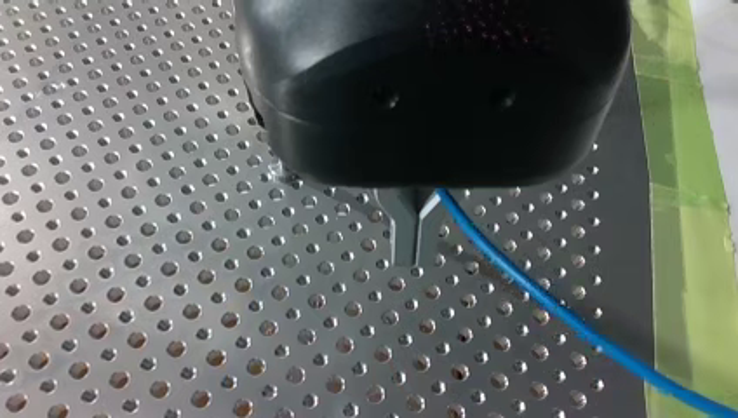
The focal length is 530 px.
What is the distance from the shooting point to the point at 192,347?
0.863 ft

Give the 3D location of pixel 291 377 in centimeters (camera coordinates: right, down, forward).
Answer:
(-4.1, 7.5, 26.1)

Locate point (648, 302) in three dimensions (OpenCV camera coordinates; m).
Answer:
(0.153, 0.043, 0.297)

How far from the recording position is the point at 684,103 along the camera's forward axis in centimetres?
38.1

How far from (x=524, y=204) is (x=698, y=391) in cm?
13.4

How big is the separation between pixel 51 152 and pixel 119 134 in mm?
38

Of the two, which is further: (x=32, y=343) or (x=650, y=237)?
(x=650, y=237)

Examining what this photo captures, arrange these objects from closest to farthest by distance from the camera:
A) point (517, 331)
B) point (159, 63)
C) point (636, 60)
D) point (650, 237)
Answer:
point (517, 331), point (650, 237), point (159, 63), point (636, 60)

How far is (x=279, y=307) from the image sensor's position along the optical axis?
0.277m

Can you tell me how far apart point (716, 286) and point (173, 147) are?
331 millimetres

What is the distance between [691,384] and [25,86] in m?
0.428

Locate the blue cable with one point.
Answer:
(561,312)

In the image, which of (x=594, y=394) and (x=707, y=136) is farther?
(x=707, y=136)

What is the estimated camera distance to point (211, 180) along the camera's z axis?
12.47 inches

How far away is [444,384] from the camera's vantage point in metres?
0.265

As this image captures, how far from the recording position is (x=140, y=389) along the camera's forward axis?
0.251 meters

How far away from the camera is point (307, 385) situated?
25.8 cm

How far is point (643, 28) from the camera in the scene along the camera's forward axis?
419 mm
